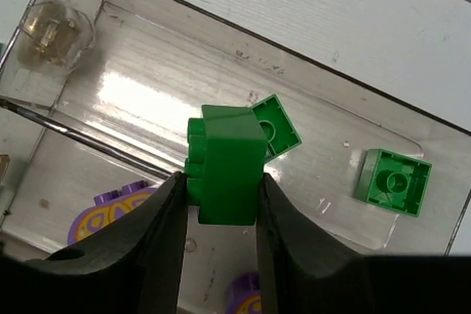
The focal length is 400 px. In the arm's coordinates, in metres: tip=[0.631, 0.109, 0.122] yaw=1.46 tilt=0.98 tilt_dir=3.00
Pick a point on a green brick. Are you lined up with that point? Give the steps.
Green brick: pixel (227, 160)
Going straight down, the gripper lands at: (222, 182)
Offset right in the picture ≈ 0.001 m
Offset up in the picture ≈ 0.007 m
Picture right, in the arm's axes = (cos(yaw), sin(yaw)) = (cos(1.46), sin(1.46)) = (0.111, 0.994)
Picture up, in the arm's axes = (-sin(yaw), cos(yaw)) = (-0.994, 0.111)
Move = offset right × picture right + offset up × picture up = 0.001 × (0.111, 0.994) + 0.007 × (-0.994, 0.111) = (-0.007, 0.002) m
Goal = tip + move = (0.631, 0.109) + (-0.007, 0.002) = (0.624, 0.111) m
Length of the move = √((-0.007)² + 0.002²) = 0.007 m
Lined up (within 0.02 m)? 0.007 < 0.02, so yes
